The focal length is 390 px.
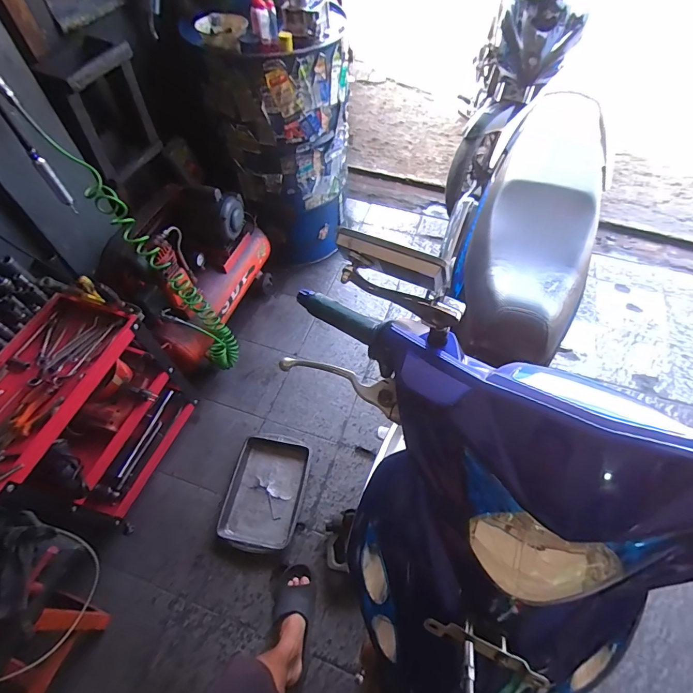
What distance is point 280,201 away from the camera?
161.8 centimetres

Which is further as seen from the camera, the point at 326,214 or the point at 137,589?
the point at 326,214

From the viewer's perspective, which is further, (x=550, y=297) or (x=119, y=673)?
(x=119, y=673)

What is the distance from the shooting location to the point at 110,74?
104.8 centimetres

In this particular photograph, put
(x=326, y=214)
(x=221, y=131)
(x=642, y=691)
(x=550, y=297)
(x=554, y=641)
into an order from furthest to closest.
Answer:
1. (x=326, y=214)
2. (x=221, y=131)
3. (x=642, y=691)
4. (x=550, y=297)
5. (x=554, y=641)

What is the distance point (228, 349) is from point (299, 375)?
296 millimetres

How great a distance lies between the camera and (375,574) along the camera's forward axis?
531mm

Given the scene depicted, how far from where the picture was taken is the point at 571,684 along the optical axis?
473 mm

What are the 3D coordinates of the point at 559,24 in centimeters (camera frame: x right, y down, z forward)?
(83.0, -125.3, 150.8)

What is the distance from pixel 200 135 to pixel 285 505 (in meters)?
1.424

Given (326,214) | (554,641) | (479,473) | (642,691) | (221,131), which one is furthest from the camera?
(326,214)

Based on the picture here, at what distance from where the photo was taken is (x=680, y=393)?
149.7 cm

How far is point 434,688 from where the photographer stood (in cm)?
49.7

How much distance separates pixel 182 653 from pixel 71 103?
4.868 ft

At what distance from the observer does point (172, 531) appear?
50.34 inches

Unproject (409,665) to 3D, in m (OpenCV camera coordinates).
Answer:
(0.082, 0.414, 0.503)

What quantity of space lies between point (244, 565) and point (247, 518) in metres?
0.131

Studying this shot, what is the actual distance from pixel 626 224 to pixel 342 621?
7.617ft

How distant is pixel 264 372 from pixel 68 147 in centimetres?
91.2

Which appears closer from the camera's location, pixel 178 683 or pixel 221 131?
pixel 178 683

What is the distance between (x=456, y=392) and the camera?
0.389 m

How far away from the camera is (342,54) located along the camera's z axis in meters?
1.291

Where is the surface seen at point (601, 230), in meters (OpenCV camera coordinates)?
(1.359, -0.618, 2.064)
